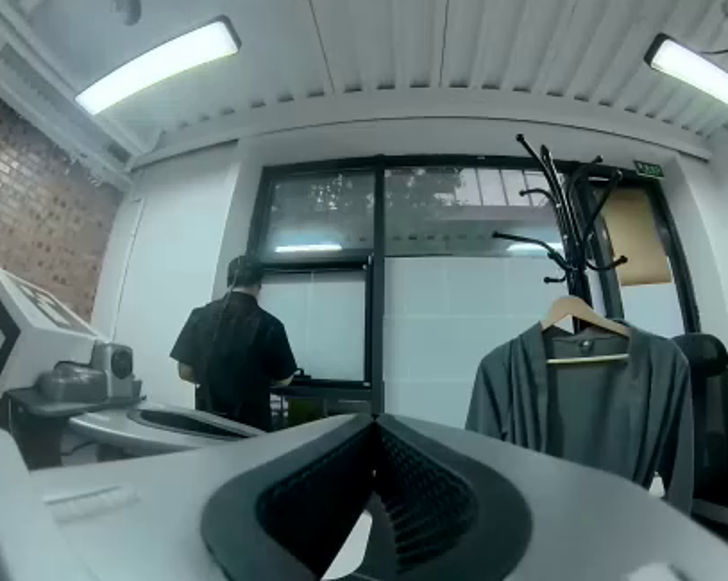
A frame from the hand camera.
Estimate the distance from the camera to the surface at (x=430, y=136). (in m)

Approximately 1.82 m

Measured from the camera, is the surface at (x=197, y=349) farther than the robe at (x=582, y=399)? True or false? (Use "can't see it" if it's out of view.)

True

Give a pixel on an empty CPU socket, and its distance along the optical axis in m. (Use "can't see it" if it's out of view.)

can't see it

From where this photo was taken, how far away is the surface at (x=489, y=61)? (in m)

Approximately 1.35 m

